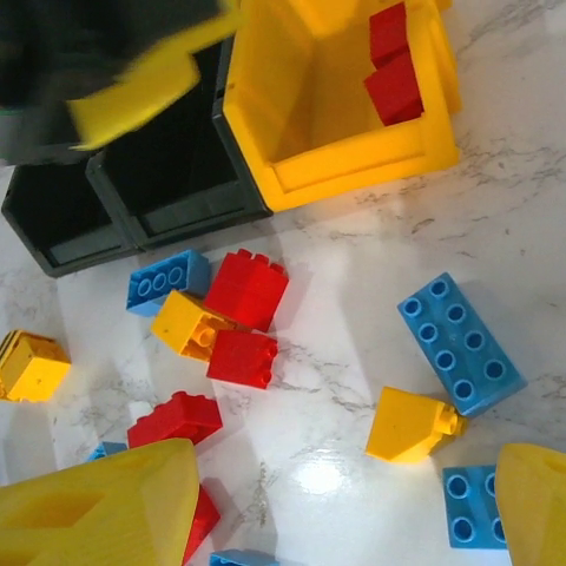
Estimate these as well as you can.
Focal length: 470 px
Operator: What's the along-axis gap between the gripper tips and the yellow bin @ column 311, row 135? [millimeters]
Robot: Approximately 280 millimeters.
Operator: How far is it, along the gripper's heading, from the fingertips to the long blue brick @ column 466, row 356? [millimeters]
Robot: 111 millimeters or so.
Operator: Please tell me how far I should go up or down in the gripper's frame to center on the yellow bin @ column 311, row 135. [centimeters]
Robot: The up/down offset of the yellow bin @ column 311, row 135 from the tool axis, in the end effector's frame, is 3.2 centimeters up.
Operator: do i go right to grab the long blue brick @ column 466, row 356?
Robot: Yep.
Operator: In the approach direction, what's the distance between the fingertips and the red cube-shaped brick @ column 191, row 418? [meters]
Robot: 0.144 meters ahead.
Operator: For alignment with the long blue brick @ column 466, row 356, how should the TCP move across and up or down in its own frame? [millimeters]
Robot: The in-plane displacement from the gripper axis to the long blue brick @ column 466, row 356 amounts to 54 millimeters to the right and 46 millimeters down.
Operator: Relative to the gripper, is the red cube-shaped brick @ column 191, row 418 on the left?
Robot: Yep.
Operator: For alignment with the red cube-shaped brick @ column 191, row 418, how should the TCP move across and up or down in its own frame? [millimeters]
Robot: Move the gripper 92 millimeters to the left and 112 millimeters down.
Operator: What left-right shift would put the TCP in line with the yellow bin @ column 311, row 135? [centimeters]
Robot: 2.7 centimeters to the left, more or less.
